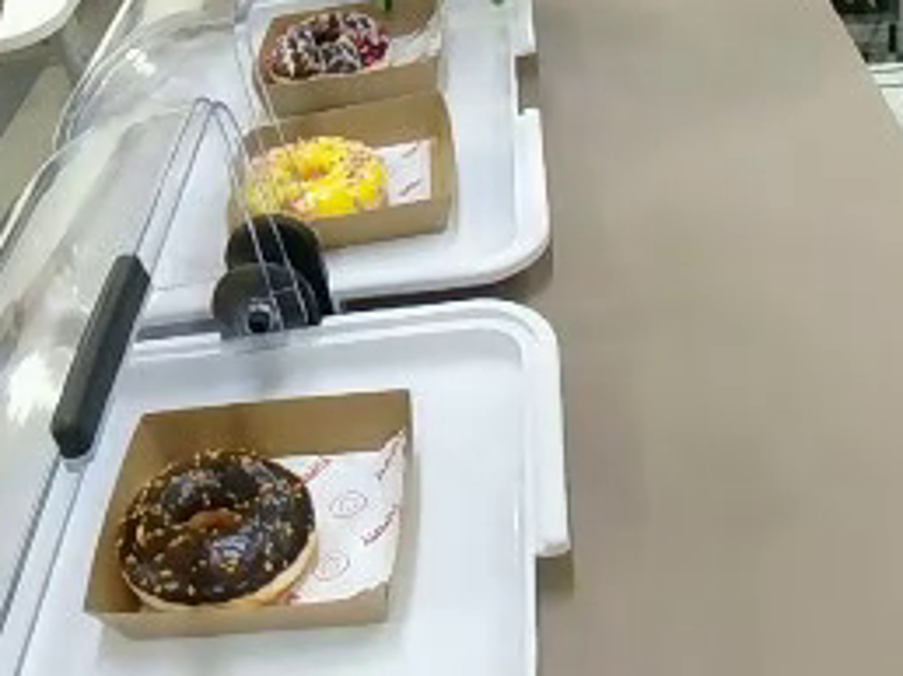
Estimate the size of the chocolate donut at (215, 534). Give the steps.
Physical size ~ 9.2 cm
Edges: (120, 530), (313, 530)
Apparent size = 313 - 120 = 193 px
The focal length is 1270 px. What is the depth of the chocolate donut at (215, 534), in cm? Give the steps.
Depth = focal length * physical size / apparent size = 1270 * 9.2 / 193 = 60.5 cm
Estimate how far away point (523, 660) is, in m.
0.509
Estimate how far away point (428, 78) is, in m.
0.889
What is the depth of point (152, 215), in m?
0.483
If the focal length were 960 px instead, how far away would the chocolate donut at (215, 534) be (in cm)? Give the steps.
Depth = focal length * physical size / apparent size = 960 * 9.2 / 193 = 45.8 cm
